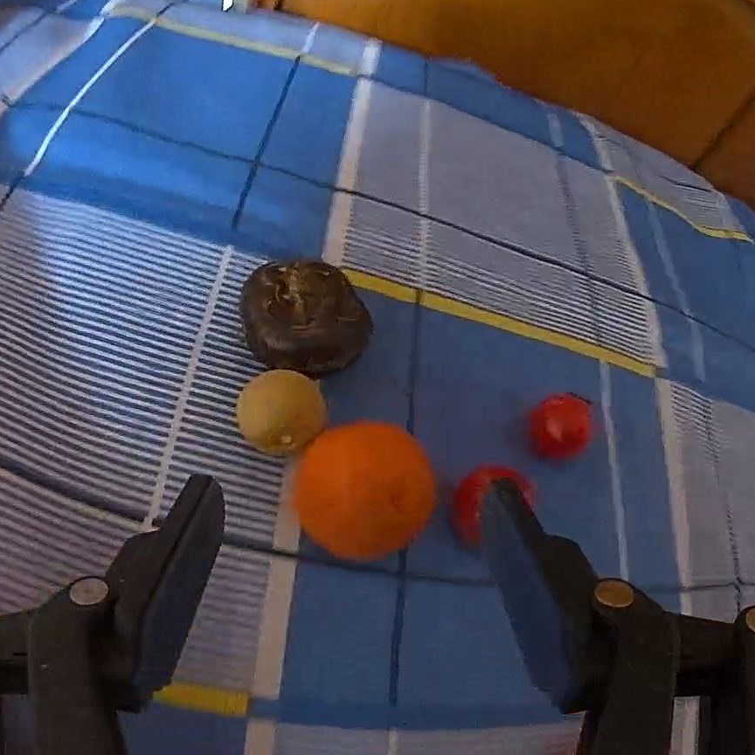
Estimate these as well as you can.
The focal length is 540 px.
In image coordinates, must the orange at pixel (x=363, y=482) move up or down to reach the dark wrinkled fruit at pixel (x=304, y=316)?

up

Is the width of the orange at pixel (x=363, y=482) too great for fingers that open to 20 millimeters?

Yes.

